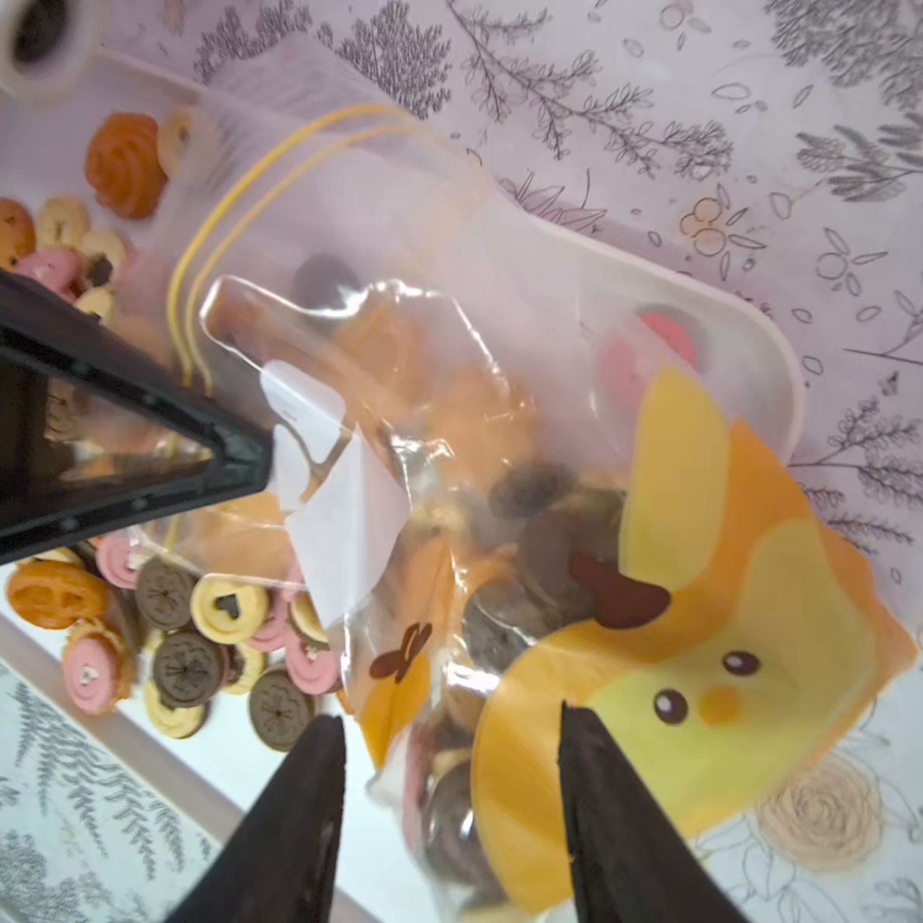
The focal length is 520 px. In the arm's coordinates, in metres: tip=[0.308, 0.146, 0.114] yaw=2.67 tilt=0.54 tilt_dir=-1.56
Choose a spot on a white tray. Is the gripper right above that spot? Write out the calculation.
White tray: at (44, 145)
Going straight down, the gripper lands at: (497, 655)
Offset right in the image ≈ -0.234 m
Offset up in the image ≈ 0.190 m
Image right, in the arm's axes = (cos(yaw), sin(yaw)) = (cos(2.67), sin(2.67)) = (-0.891, 0.454)
Image up, in the arm's axes = (-sin(yaw), cos(yaw)) = (-0.454, -0.891)
Move = offset right × image right + offset up × image up = -0.234 × (-0.891, 0.454) + 0.190 × (-0.454, -0.891) = (0.122, -0.276) m
New position = tip + move = (0.308, 0.146) + (0.122, -0.276) = (0.430, -0.130) m
Distance to move = √(0.122² + (-0.276)²) = 0.302 m
Lined up (within 0.02 m)? 0.302 ≥ 0.02, so no
